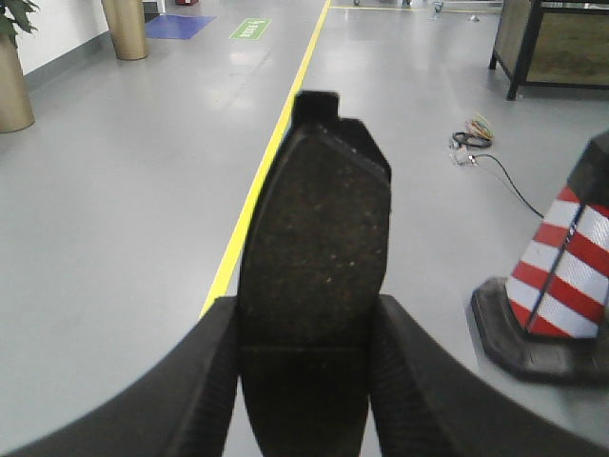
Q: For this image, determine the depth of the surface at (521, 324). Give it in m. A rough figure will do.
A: 1.3 meters.
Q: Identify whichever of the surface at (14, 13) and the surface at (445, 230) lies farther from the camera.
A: The surface at (14, 13).
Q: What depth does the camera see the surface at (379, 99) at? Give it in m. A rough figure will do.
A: 3.0 meters.
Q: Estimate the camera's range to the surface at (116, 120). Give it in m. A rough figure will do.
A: 2.7 meters.
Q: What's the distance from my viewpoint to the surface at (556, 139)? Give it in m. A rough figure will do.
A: 2.5 meters.
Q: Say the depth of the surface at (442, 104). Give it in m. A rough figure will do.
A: 2.9 meters.
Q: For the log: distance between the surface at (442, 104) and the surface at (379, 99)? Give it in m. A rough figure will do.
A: 0.4 meters.
